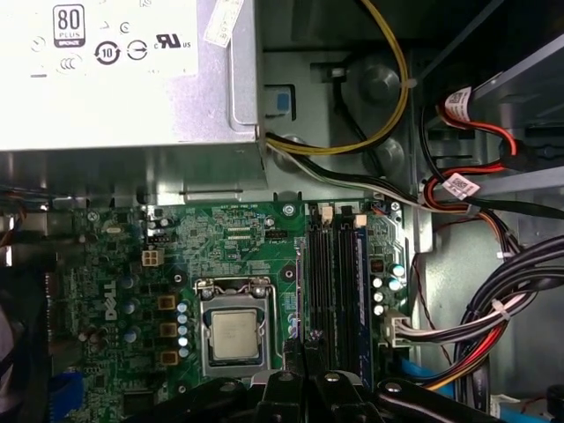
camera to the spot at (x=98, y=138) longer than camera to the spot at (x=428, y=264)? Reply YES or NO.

NO.

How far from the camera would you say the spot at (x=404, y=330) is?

Roughly 21.1cm.

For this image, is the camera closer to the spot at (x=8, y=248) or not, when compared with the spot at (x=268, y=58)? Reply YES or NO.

YES.

